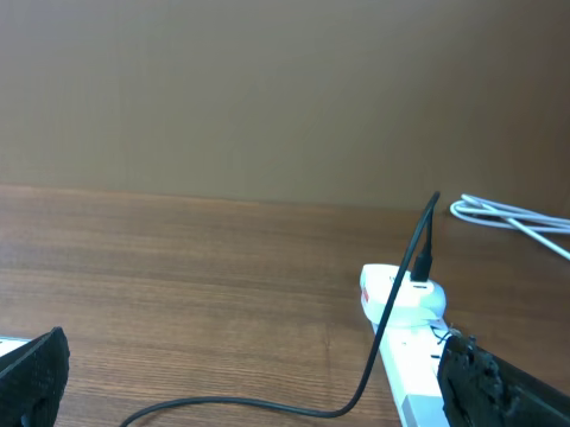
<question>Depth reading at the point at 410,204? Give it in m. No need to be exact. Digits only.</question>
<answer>0.66</answer>
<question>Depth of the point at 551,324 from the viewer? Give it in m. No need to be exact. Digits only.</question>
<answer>0.42</answer>
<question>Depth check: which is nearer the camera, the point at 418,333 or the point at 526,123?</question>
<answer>point at 418,333</answer>
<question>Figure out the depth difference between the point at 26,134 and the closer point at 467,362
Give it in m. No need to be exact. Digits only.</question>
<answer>0.49</answer>
